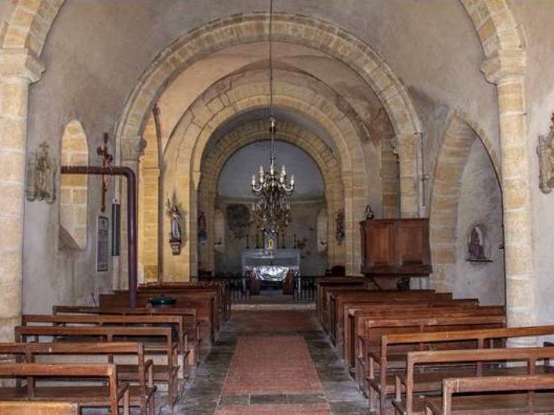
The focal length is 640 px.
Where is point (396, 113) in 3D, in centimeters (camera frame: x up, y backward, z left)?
(174, -1184, -220)

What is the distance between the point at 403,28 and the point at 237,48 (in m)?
5.09

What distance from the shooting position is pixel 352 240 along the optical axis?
1767 centimetres

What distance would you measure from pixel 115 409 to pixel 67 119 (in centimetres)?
577

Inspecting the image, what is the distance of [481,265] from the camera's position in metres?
11.2

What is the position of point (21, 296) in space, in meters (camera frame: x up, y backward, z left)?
(-0.92, -6.68, 2.65)

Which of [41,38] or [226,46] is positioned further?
[226,46]

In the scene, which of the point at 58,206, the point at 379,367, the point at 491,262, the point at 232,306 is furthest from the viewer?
the point at 232,306

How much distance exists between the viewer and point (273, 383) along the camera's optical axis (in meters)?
7.08

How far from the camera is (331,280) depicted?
45.0 ft

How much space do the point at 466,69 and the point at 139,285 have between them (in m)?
7.56

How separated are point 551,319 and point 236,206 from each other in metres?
18.9

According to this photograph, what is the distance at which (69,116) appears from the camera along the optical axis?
9.02m

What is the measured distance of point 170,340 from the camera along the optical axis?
19.3ft

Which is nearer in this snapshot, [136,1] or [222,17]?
[136,1]

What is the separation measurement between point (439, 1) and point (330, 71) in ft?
23.4

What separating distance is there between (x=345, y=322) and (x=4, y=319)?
12.5 feet

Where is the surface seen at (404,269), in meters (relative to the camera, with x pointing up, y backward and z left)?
(-1.07, -11.03, -2.20)

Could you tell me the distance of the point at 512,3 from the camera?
22.9 ft

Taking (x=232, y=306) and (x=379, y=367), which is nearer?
(x=379, y=367)

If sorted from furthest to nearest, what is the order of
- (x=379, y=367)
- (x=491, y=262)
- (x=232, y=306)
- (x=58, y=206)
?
(x=232, y=306) > (x=491, y=262) > (x=58, y=206) > (x=379, y=367)

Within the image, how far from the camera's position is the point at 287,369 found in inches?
310

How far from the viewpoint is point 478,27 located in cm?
743
